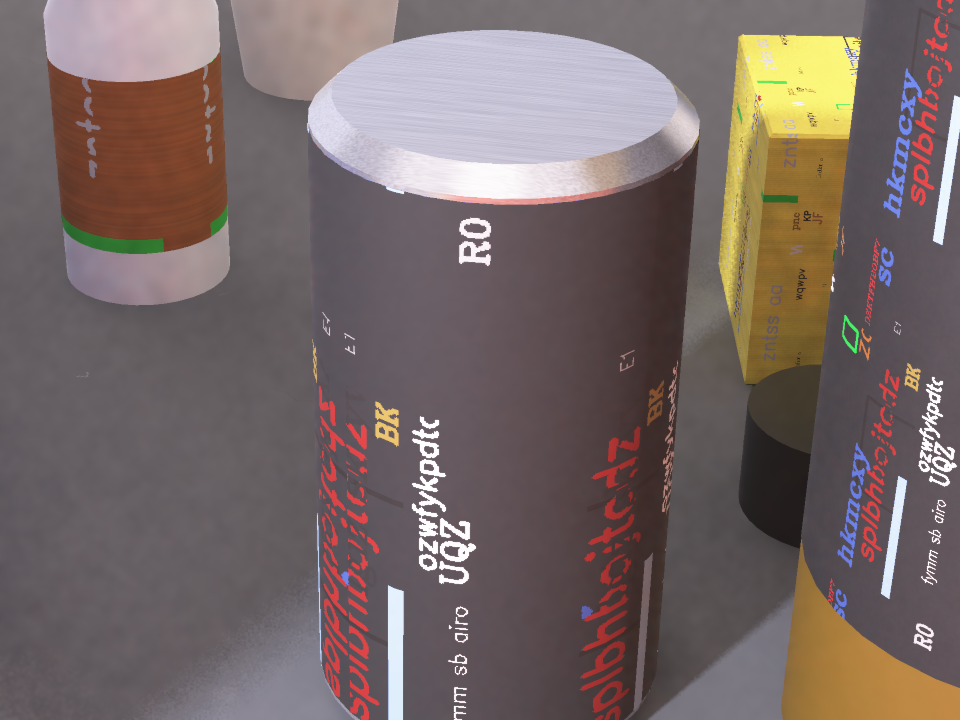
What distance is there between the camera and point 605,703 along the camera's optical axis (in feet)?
1.225

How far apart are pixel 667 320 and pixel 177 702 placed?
0.125 m

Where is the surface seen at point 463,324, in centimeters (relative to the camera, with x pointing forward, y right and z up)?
(32.5, -0.3, 0.6)

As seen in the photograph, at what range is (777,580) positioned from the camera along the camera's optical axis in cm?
42.8

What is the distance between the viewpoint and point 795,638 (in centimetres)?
37.5

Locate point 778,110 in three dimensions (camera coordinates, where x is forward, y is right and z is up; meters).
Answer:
(0.476, 0.070, 0.059)

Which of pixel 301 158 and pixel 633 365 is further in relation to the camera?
pixel 301 158

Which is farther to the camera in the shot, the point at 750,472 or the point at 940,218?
the point at 750,472

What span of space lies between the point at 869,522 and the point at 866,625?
0.78 inches

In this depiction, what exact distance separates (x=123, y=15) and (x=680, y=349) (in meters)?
0.199

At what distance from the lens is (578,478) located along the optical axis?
0.343 meters

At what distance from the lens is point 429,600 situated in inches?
13.96

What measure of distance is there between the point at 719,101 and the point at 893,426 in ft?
1.118

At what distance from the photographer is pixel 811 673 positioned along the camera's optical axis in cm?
36.7

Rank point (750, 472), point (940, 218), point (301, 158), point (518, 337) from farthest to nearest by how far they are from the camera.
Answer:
point (301, 158) → point (750, 472) → point (518, 337) → point (940, 218)

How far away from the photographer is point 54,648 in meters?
0.404

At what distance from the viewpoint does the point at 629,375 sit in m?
0.339
